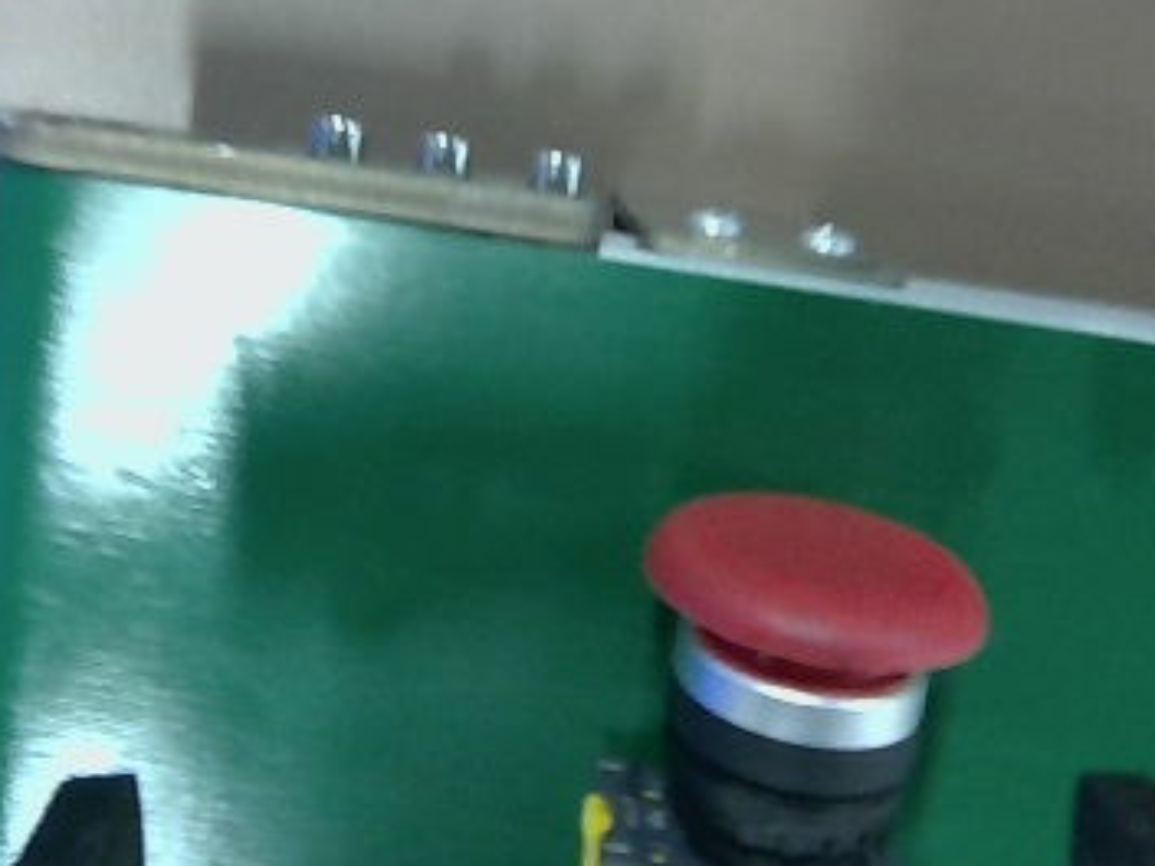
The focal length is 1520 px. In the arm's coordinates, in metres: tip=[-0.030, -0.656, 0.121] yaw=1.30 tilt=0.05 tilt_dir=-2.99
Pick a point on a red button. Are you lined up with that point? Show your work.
Red button: at (818, 595)
Spot straight below the gripper: (607, 675)
Error right in the image ≈ 0.025 m
Error up in the image ≈ 0.015 m
Image right, in the arm's axes = (cos(yaw), sin(yaw)) = (cos(1.30), sin(1.30)) = (0.267, 0.964)
Image up, in the arm's axes = (-sin(yaw), cos(yaw)) = (-0.964, 0.267)
Move = error right * image right + error up * image up = 0.025 * (0.267, 0.964) + 0.015 * (-0.964, 0.267) = (-0.008, 0.028) m
Target = tip + move = (-0.030, -0.656) + (-0.008, 0.028) = (-0.038, -0.628) m
Length of the move = sqrt((-0.008)^2 + 0.028^2) = 0.029 m
Lined up (within 0.02 m)? 0.029 >= 0.02, so no
